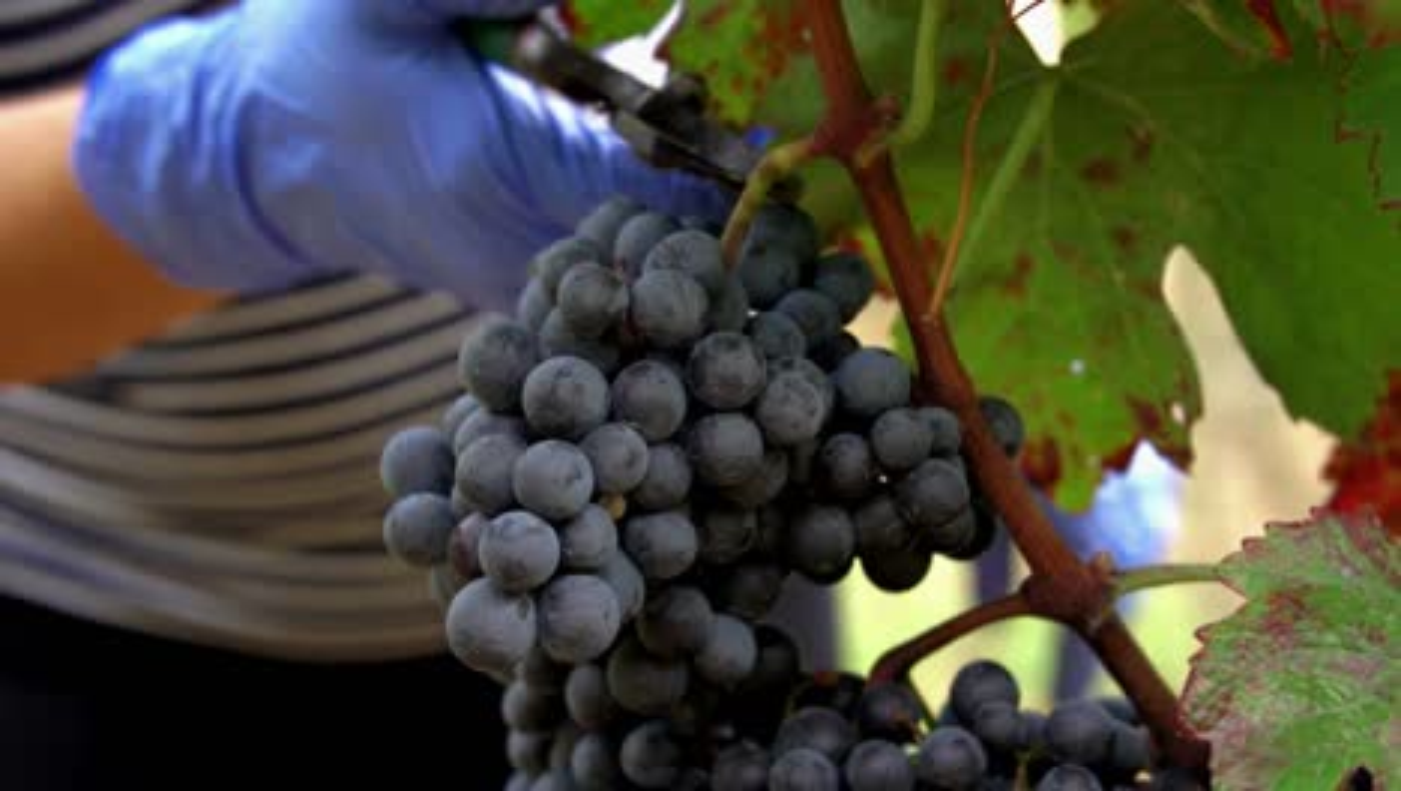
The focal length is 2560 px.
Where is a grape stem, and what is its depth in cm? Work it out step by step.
Location: (944, 636)
Edges: (869, 675), (1025, 597)
Size in the image = √((1025 − 869)² + (675 − 597)²) = 174 px
Actual size ≈ 3.0 cm
Depth = focal length × actual size ÷ size in the image = 2560 × 3.0 ÷ 174 = 44.1 cm
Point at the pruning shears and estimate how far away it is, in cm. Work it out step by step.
Location: (624, 100)
Edges: (471, 22), (752, 169)
Size in the image = √((752 − 471)² + (169 − 22)²) = 317 px
Actual size ≈ 5.8 cm
Depth = focal length × actual size ÷ size in the image = 2560 × 5.8 ÷ 317 = 46.8 cm
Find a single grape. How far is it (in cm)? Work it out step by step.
Location: (498, 361)
Edges: (492, 408), (501, 316)
Size in the image = √((501 − 492)² + (408 − 316)²) = 92 px
Actual size ≈ 1.5 cm
Depth = focal length × actual size ÷ size in the image = 2560 × 1.5 ÷ 92 = 41.7 cm
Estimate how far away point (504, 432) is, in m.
0.40
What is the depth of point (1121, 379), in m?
0.49
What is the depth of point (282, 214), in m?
0.71
